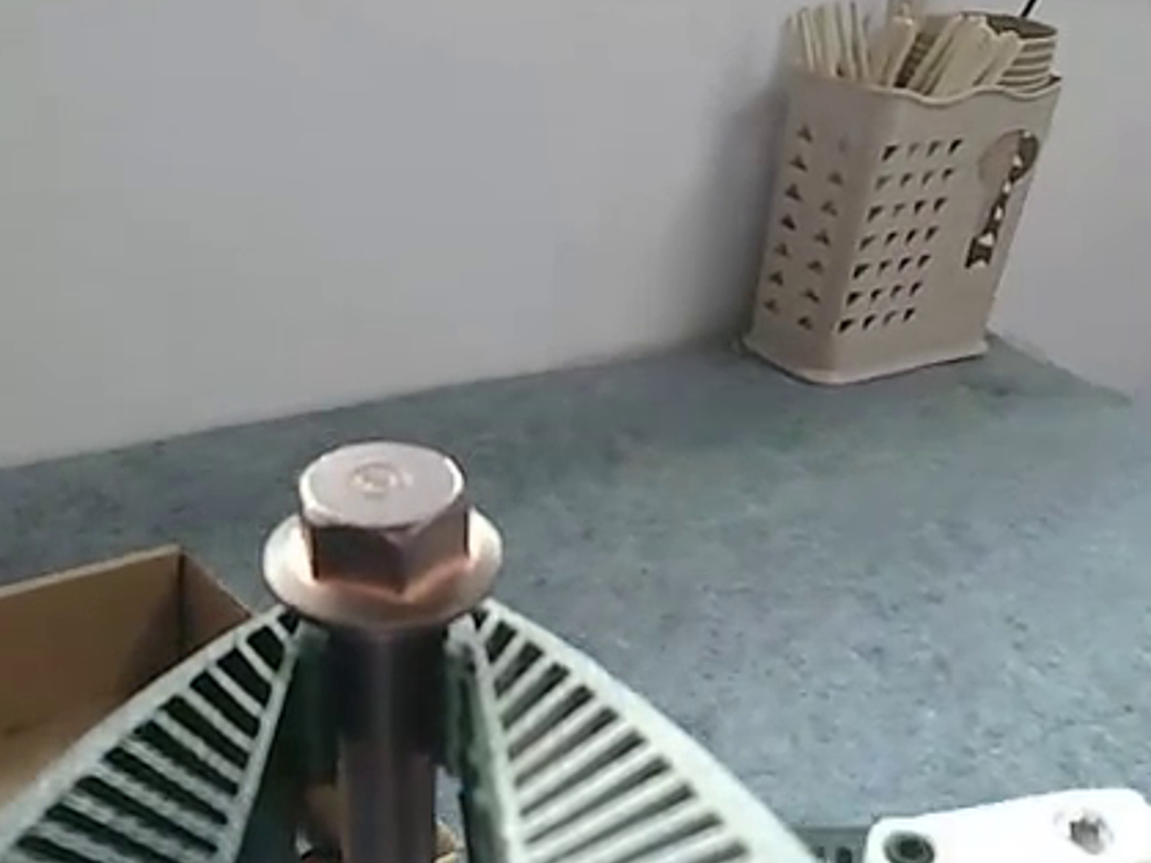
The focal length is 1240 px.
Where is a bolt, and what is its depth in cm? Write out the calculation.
Position in the image: (380, 504)
Opposite edges: (300, 518), (468, 518)
Size in pixels = 468 - 300 = 168 px
Physical size ~ 1.6 cm
Depth = focal length * physical size / size in pixels = 1240 * 1.6 / 168 = 11.8 cm
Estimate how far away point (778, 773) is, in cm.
39.1
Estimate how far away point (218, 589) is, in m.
0.37
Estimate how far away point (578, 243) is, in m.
0.62
